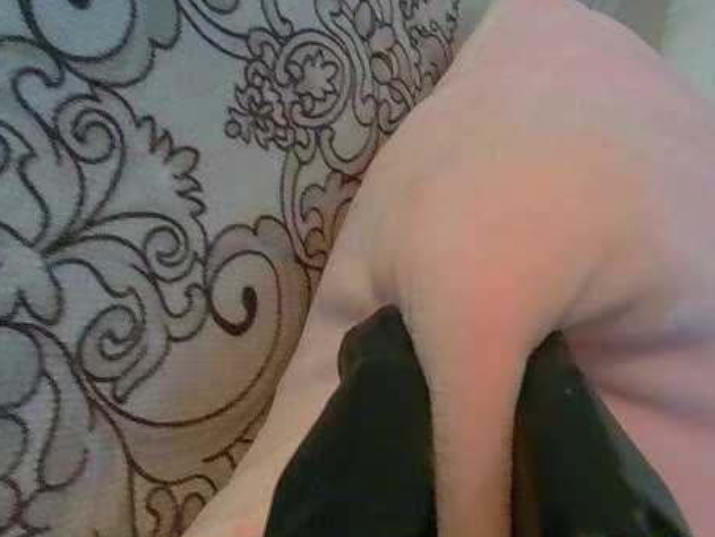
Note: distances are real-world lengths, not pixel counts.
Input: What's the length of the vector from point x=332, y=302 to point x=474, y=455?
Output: 8.9cm
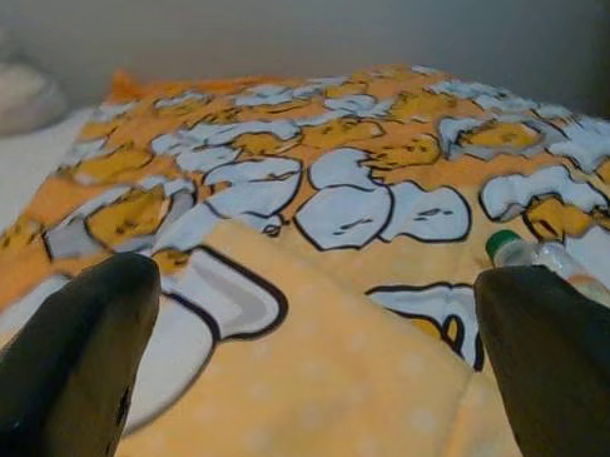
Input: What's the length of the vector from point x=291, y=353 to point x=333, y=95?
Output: 86.1cm
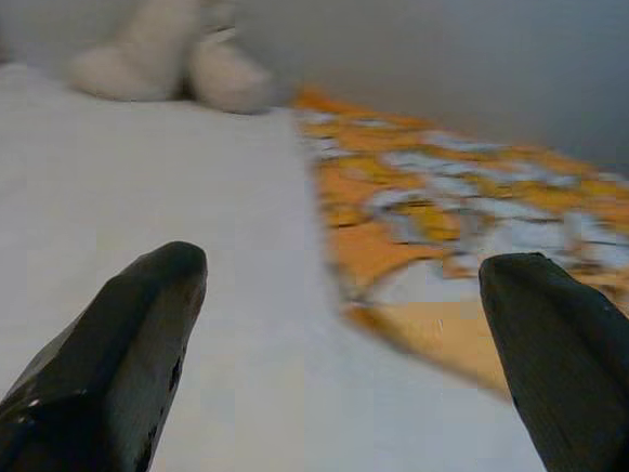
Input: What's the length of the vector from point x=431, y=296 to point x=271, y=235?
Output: 19.8cm
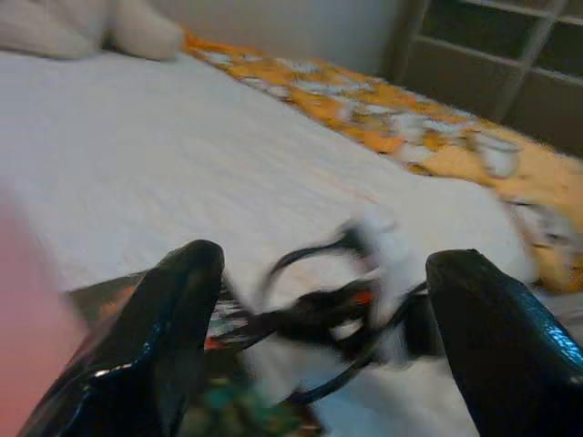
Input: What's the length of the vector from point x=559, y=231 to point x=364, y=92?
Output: 80.3cm
